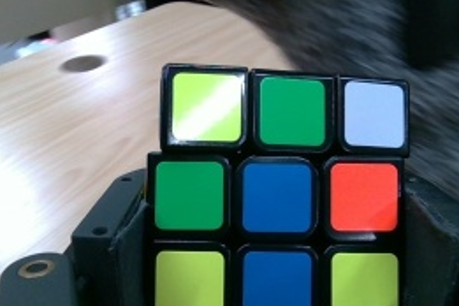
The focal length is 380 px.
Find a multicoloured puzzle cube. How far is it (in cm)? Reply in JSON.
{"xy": [276, 211], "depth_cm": 8.8}
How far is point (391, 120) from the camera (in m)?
0.090
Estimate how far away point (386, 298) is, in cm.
8.8
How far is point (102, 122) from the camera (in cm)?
32.7
